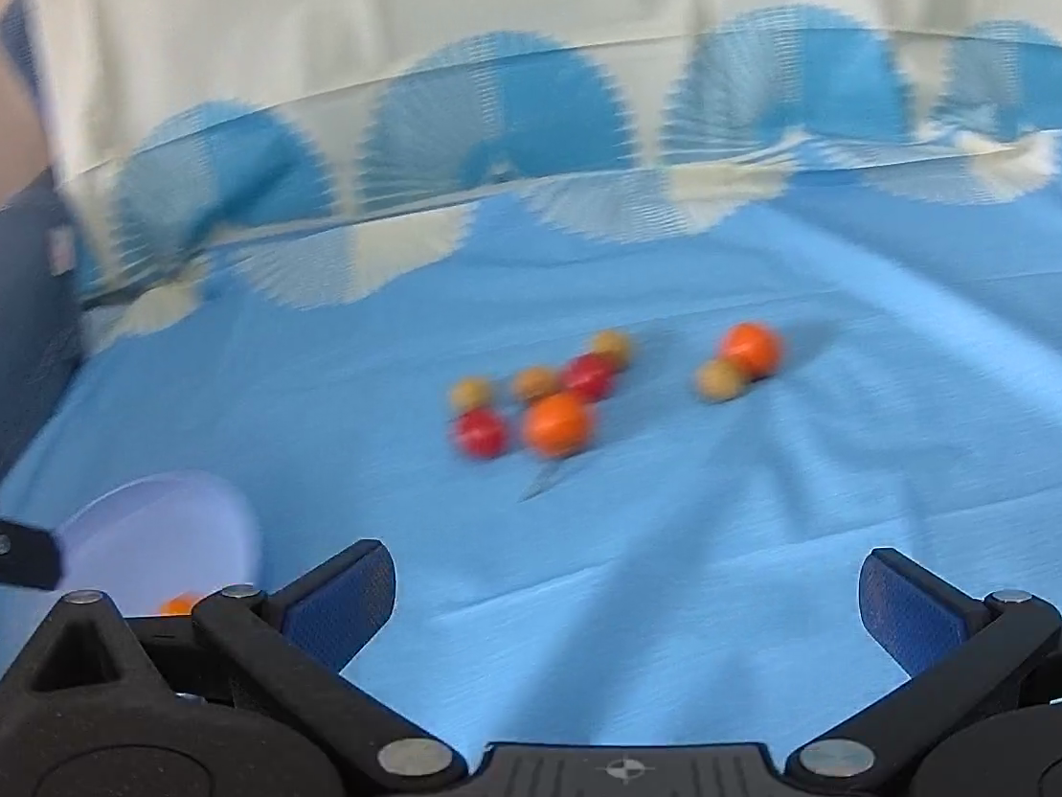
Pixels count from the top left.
which way should the small tan round fruit near x=718, y=381 move sideways to be horizontally centered in the image? one word please.
Left.

Getting the red fruit near x=479, y=428 to the small tan round fruit near x=718, y=381 means moving it which way on screen, right or left?
Right.

In the picture, is the orange fruit near x=558, y=424 further left or further right than the small tan round fruit near x=718, y=381?
Left.

Does the orange fruit near x=558, y=424 measure over 6.5 cm across? True or false?
False.

